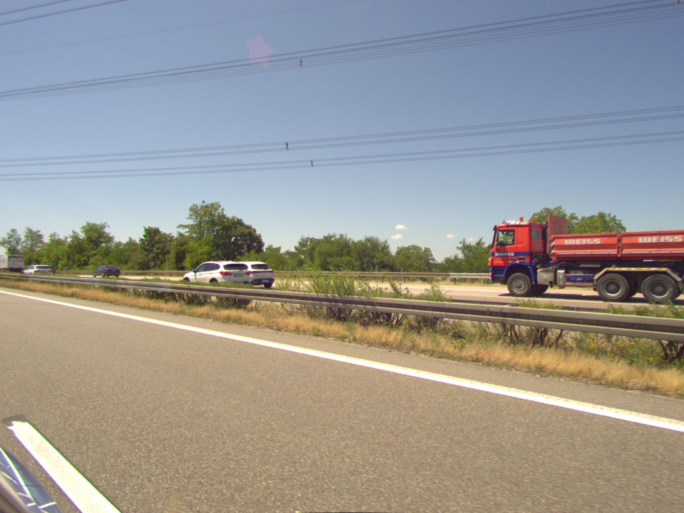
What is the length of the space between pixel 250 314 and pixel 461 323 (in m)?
6.22

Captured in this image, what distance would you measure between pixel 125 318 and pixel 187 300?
3.54 m

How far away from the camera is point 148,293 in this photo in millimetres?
16605

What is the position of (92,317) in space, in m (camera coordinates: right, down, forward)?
(-6.85, 1.63, 11.88)

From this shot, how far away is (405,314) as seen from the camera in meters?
8.77

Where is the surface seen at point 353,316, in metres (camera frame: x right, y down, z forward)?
(0.28, 1.36, 9.97)

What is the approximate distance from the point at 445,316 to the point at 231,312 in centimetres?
635

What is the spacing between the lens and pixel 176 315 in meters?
12.6

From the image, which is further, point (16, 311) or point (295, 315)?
point (16, 311)

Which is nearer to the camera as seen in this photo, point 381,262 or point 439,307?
point 439,307

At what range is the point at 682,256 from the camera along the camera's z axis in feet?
48.3

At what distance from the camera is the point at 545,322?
6675mm

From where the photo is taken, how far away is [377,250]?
37292mm

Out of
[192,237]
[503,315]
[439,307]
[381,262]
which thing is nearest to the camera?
[503,315]

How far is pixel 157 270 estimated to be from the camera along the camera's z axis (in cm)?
6397

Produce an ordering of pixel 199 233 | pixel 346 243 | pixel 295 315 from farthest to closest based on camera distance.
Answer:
pixel 199 233 → pixel 346 243 → pixel 295 315

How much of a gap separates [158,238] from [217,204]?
16.5 meters

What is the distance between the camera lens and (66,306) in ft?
49.7

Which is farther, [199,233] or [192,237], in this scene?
[192,237]

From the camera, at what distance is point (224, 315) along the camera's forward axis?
11.6m

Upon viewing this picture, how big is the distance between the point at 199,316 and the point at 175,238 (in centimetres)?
5338

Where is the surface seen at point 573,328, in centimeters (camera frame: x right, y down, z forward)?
(351, 105, 640)

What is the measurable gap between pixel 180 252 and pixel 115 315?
51131 mm
